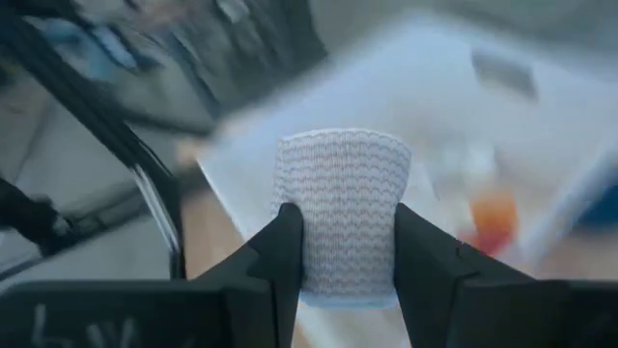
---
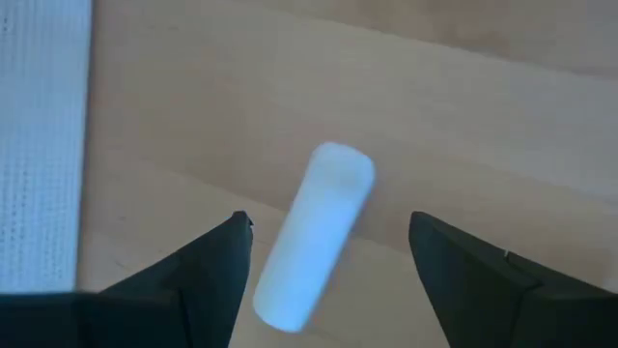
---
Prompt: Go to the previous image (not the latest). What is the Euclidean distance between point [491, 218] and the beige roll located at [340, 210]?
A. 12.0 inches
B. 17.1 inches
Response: B

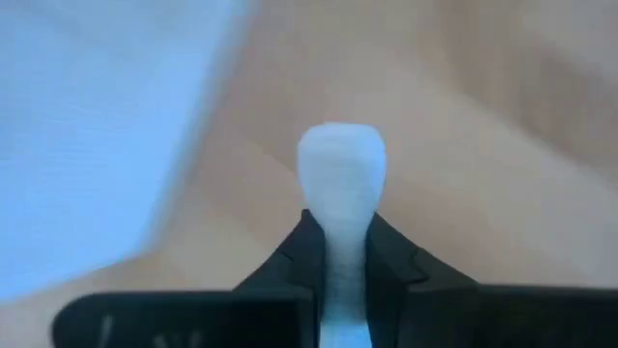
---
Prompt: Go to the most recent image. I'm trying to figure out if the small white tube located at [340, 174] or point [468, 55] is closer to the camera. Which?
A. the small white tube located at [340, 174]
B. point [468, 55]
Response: A

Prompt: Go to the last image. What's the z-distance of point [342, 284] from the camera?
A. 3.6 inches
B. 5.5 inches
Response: A

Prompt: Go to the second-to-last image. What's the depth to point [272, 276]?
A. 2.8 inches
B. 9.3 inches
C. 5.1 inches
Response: C

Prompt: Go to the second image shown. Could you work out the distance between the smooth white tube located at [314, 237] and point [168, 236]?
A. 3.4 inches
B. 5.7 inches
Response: A

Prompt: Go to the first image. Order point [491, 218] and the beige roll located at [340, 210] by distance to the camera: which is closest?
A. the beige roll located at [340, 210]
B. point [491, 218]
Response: A

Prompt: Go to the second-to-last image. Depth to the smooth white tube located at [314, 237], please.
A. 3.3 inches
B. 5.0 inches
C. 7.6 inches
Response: B

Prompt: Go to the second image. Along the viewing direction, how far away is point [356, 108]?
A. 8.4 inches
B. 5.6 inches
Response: B

